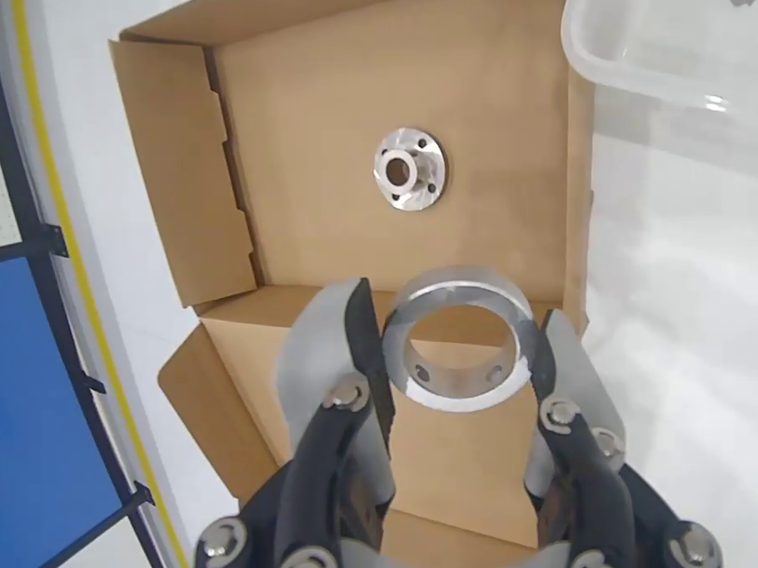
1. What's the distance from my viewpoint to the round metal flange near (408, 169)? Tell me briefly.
Somewhere near 285 mm.
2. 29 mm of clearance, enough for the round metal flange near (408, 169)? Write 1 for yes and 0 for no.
0
